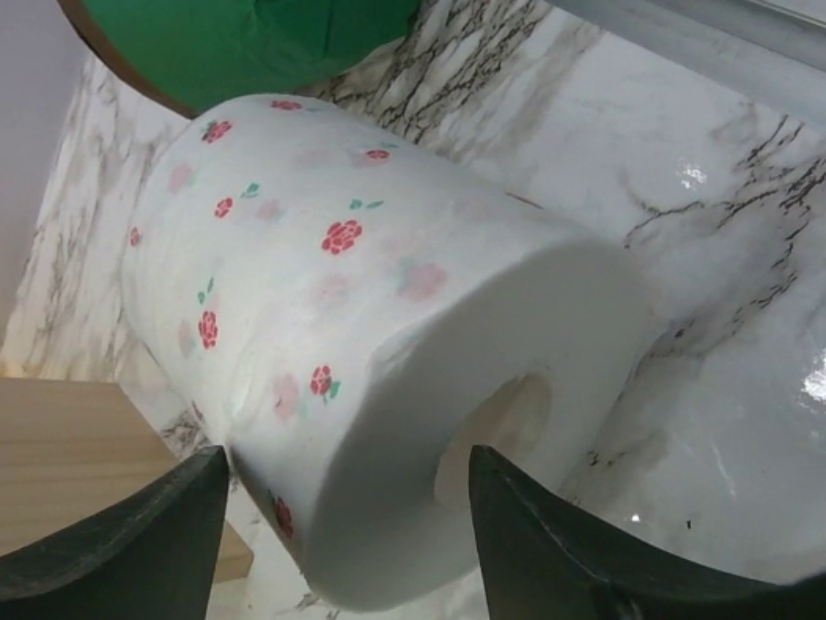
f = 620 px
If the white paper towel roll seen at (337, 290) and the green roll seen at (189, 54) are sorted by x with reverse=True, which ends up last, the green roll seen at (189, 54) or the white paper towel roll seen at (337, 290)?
The green roll
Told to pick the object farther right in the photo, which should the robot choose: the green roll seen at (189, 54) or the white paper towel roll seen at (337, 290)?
The white paper towel roll
